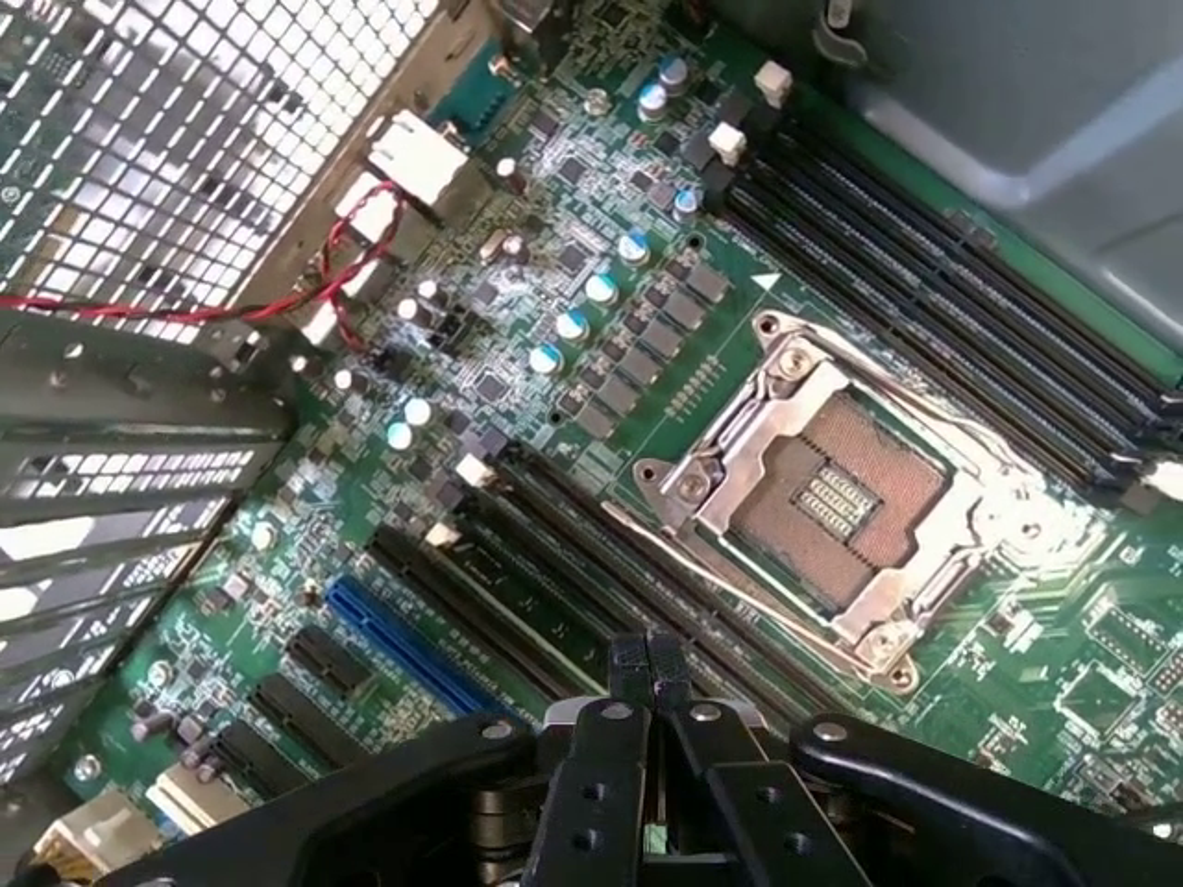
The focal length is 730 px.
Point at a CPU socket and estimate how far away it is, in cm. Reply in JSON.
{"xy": [832, 494], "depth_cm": 20.9}
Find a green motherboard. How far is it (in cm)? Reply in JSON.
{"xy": [1048, 666], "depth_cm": 20.3}
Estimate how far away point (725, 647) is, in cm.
21.3
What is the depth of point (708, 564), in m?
0.214
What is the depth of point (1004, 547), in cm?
20.3
